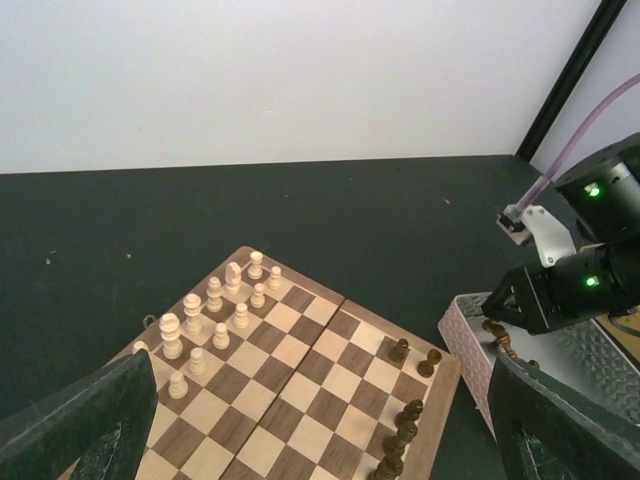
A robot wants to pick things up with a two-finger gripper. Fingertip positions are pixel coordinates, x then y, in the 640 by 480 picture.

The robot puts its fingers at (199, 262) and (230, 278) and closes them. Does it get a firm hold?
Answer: No

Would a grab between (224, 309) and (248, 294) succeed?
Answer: No

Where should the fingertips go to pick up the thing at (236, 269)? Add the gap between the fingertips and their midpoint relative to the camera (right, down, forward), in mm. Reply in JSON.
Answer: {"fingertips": [[216, 276], [248, 293]], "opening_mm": 42, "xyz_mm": [-97, 46, 426]}

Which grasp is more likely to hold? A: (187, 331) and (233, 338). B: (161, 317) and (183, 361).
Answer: B

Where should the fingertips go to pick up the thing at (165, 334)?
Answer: [[148, 333], [195, 342]]

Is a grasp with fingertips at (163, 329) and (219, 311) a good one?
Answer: No

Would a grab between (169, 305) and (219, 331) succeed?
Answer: Yes

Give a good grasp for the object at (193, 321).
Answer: [[179, 318], [207, 318]]

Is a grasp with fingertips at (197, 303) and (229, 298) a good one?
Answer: Yes

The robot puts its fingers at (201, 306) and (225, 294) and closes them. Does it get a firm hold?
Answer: Yes

